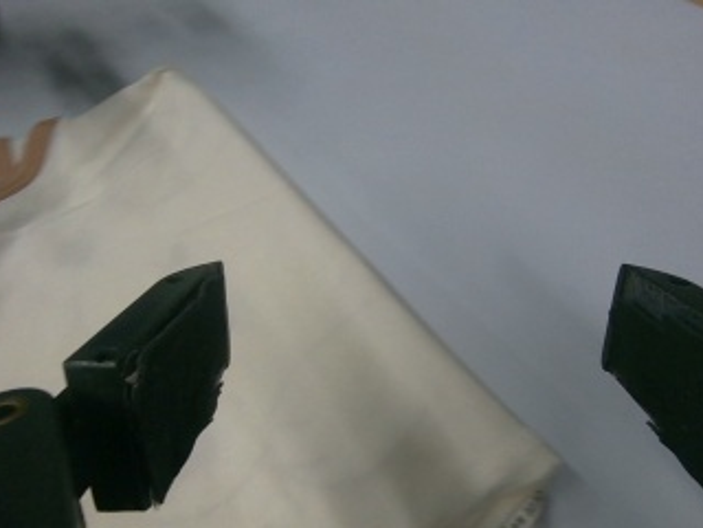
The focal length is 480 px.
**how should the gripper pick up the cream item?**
Pinch it gently by an edge or corner and lift slowly so it doesn't slip or bunch up.

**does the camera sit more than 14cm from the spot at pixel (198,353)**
no

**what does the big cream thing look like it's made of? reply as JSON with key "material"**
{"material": "fabric"}

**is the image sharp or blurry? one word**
Blurry

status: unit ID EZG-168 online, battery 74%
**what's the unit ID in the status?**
The unit ID is EZG-168.

